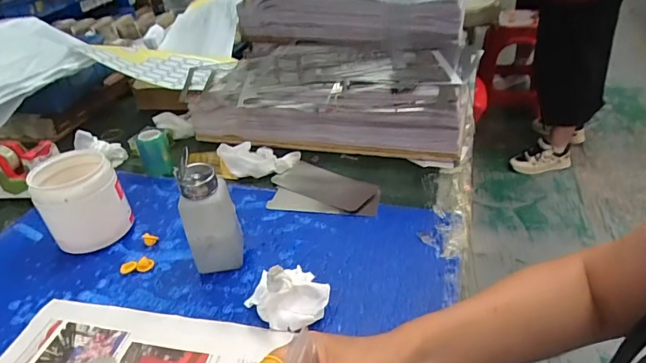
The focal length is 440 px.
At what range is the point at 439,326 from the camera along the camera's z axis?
371 millimetres

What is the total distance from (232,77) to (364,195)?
1.070 feet

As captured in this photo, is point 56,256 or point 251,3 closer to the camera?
point 56,256

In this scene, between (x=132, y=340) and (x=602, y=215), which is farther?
(x=602, y=215)

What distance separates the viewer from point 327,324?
44.0 centimetres

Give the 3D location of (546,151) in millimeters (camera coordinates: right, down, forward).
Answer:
(940, -125, 1838)

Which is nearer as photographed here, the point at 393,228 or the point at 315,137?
the point at 393,228

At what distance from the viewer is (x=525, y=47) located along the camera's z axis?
2511mm

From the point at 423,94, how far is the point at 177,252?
399 mm

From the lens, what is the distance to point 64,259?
0.555m

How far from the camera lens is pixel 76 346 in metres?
0.445

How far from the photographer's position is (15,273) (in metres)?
0.543

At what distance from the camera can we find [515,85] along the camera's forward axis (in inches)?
96.33

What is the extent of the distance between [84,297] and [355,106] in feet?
1.426

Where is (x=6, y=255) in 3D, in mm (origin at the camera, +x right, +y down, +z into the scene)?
(-415, 97, 574)

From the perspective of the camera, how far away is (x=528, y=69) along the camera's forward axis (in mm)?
2480

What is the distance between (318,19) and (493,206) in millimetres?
1169

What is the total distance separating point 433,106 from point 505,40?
1719mm

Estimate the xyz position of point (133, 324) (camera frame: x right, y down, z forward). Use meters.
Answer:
(-0.200, 0.151, 0.462)

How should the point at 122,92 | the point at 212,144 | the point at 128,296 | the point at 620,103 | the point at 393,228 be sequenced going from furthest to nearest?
the point at 620,103
the point at 122,92
the point at 212,144
the point at 393,228
the point at 128,296

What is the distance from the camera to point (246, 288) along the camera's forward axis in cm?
49.2

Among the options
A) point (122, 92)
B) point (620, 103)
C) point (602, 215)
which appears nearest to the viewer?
point (122, 92)

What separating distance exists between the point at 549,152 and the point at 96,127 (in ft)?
5.594
